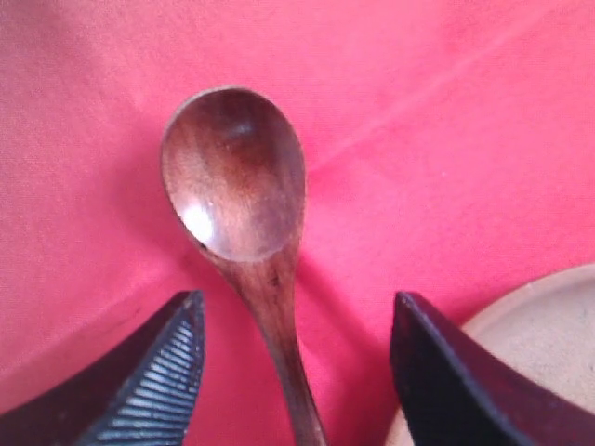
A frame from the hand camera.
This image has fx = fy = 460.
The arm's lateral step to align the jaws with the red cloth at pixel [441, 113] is 0.044 metres right.
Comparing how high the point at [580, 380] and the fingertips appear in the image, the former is lower.
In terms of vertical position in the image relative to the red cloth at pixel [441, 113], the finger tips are further down.
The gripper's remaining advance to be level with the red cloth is 0.043 metres.
